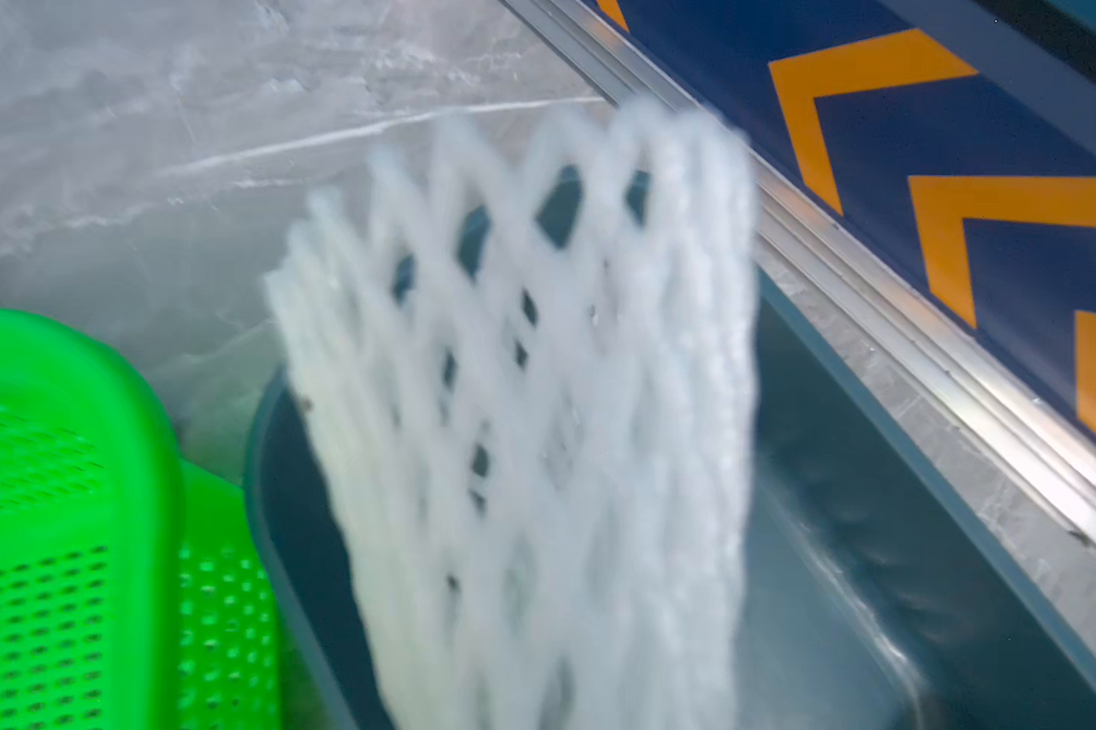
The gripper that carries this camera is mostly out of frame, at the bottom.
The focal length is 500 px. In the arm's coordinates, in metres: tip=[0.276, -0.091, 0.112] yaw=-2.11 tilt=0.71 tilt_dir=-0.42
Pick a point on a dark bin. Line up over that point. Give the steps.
Dark bin: at (939, 668)
Going straight down, the gripper lands at: (585, 620)
Offset right in the picture ≈ 0.121 m
Offset up in the picture ≈ -0.011 m
Picture right, in the arm's axes = (cos(yaw), sin(yaw)) = (cos(-2.11), sin(-2.11)) = (-0.513, -0.858)
Picture up, in the arm's axes = (-sin(yaw), cos(yaw)) = (0.858, -0.513)
Move = offset right × picture right + offset up × picture up = 0.121 × (-0.513, -0.858) + (-0.011) × (0.858, -0.513) = (-0.072, -0.098) m
Goal = tip + move = (0.276, -0.091) + (-0.072, -0.098) = (0.204, -0.189) m
Distance to move = √((-0.072)² + (-0.098)²) = 0.122 m
Lined up to begin with (within 0.02 m)? 0.122 ≥ 0.02, so no
